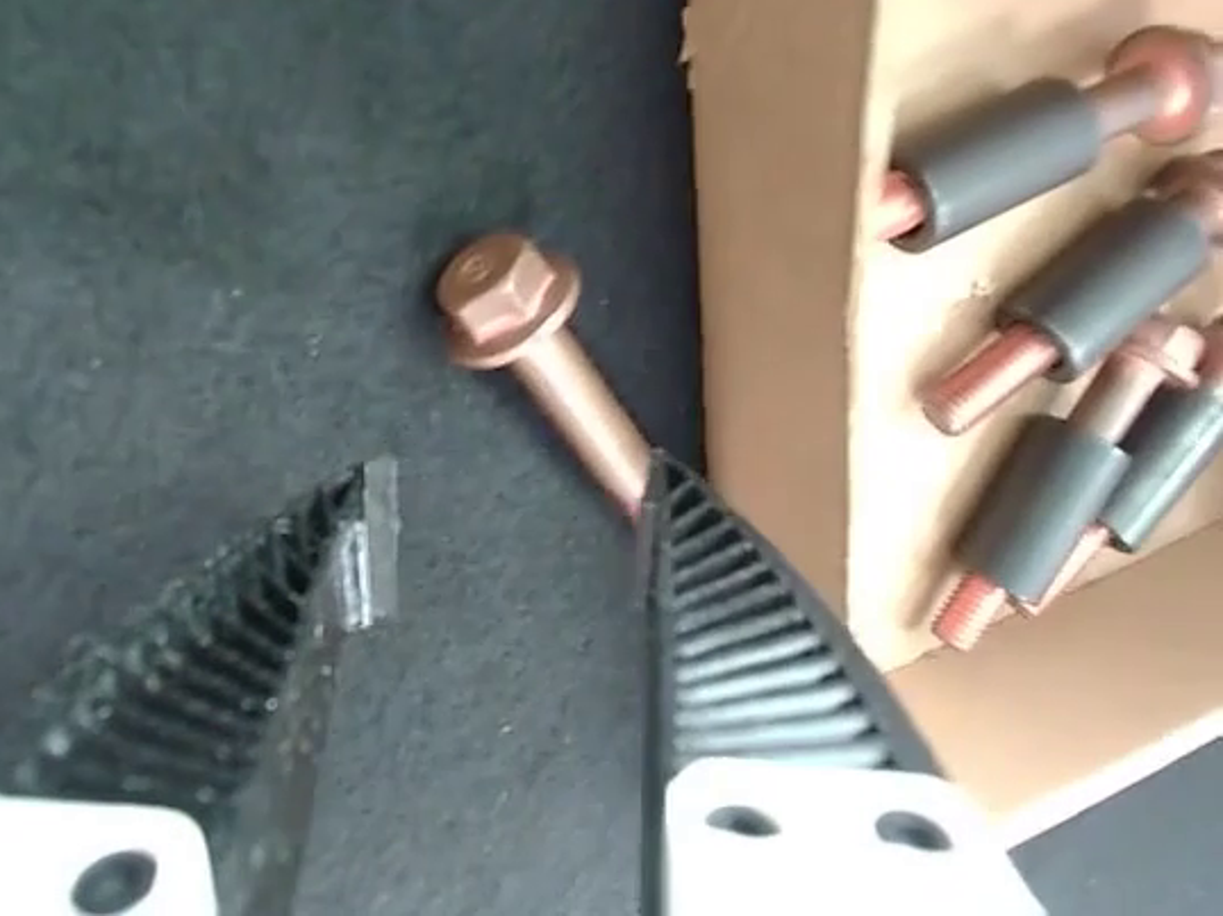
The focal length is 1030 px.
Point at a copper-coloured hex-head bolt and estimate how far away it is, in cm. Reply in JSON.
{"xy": [1155, 92], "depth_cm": 17.3}
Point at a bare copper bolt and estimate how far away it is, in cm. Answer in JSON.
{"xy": [508, 296], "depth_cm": 14.4}
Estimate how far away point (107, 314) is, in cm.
13.8
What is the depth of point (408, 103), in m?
0.141
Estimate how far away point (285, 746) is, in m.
0.094
